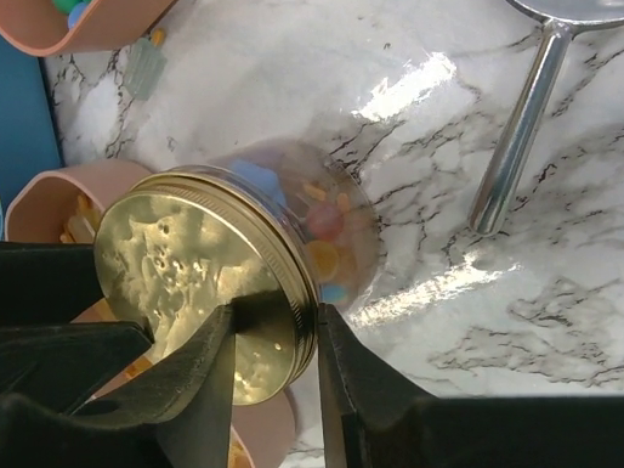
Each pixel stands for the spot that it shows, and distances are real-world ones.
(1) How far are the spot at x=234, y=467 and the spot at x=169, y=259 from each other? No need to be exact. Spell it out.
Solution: Seventeen centimetres
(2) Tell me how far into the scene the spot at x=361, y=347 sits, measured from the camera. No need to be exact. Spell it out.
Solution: Eleven centimetres
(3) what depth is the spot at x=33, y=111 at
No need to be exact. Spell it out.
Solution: Twenty-four centimetres
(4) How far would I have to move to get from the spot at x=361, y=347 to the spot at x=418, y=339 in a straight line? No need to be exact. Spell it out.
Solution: Ten centimetres
